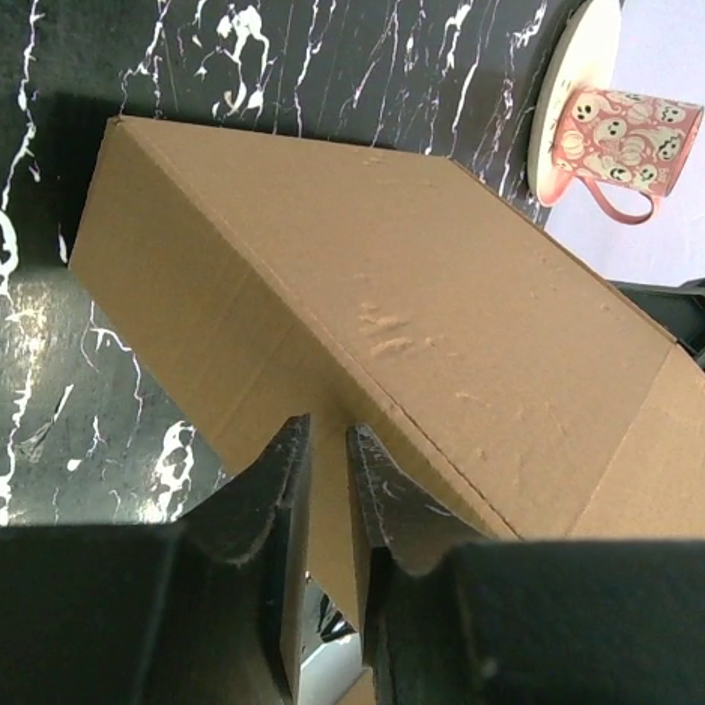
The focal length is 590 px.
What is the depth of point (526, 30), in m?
0.464
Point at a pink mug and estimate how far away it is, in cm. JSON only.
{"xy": [617, 137], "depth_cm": 56.0}
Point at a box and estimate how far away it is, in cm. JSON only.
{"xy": [283, 277], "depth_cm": 16.5}
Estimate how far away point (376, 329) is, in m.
0.170
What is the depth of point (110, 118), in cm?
18.5
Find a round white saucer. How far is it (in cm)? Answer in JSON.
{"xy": [586, 50], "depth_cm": 57.0}
